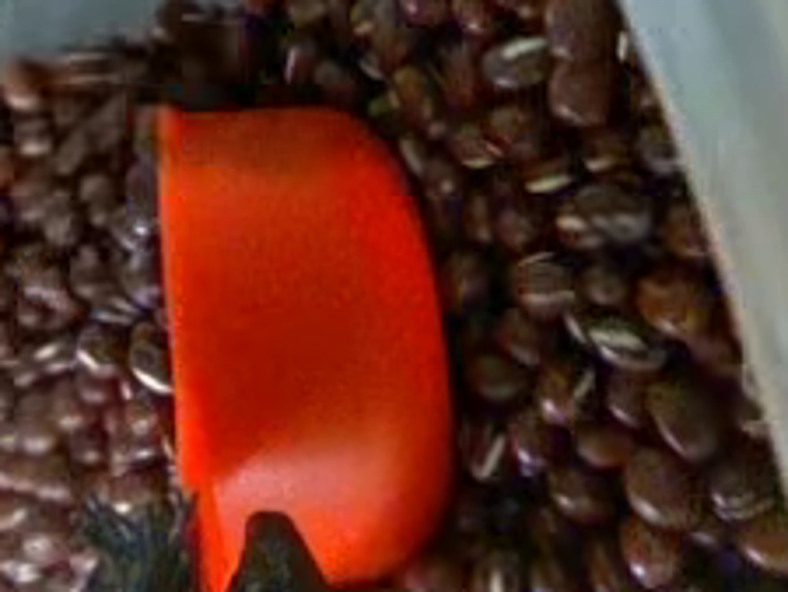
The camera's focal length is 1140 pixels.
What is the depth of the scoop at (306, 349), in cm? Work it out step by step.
Physical size ≈ 2.7 cm
Endpoints: (173, 360), (438, 339)
Size in the image = √((438 - 173)² + (360 - 339)²) = 266 px
Distance from the camera = focal length · physical size / size in the image = 1140 · 2.7 / 266 = 11.6 cm
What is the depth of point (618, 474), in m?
0.107
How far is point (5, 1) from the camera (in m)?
0.136
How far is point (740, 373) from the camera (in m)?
0.099
